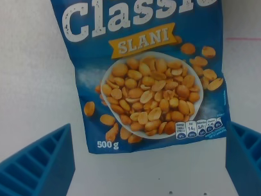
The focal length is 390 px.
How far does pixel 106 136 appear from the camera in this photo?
0.31 m

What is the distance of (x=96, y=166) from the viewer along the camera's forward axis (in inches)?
13.03

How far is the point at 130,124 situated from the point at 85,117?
0.04 meters

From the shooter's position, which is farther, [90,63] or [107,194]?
[107,194]

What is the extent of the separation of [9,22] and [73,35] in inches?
1.93

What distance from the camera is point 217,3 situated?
0.25 meters

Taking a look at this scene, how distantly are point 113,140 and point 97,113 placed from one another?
2.5cm

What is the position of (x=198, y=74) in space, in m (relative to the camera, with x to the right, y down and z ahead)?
(0.048, -0.017, 0.273)

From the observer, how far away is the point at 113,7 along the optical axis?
26.2 cm

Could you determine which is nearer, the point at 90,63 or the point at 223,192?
the point at 90,63

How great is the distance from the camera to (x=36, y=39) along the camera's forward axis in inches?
11.36

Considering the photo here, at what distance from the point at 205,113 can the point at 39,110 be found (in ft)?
0.43

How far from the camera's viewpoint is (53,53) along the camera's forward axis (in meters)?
0.29

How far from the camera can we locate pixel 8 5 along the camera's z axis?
10.97 inches

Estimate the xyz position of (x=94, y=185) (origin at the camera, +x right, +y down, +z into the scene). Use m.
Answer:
(-0.031, 0.076, 0.339)

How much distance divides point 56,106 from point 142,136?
7.2cm

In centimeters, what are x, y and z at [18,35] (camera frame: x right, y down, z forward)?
(-8.1, -4.6, 28.7)

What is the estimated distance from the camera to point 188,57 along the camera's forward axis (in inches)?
10.52

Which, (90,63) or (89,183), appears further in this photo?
(89,183)

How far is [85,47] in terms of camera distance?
0.28m

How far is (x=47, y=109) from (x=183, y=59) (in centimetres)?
11.7
